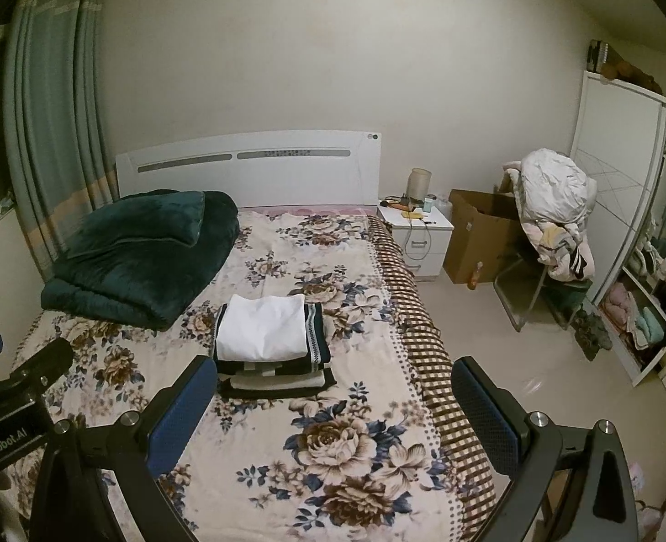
Compute the depth of the spot at (136, 95) in camera coordinates. Tell me briefly.
It's 118.9 cm away.
Compute the depth of the spot at (171, 142) in camera coordinates. Tell me briefly.
It's 143.2 cm away.
Compute the depth of the spot at (118, 215) in camera coordinates. Tell me briefly.
It's 97.0 cm away.
